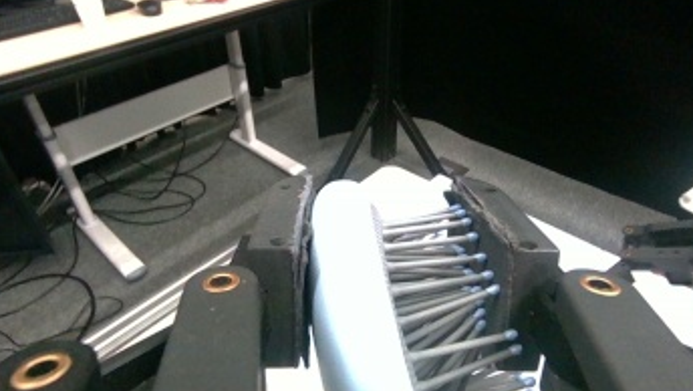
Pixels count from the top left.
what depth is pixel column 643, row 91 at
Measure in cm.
126 centimetres

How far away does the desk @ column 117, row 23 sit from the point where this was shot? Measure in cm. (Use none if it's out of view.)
111 centimetres

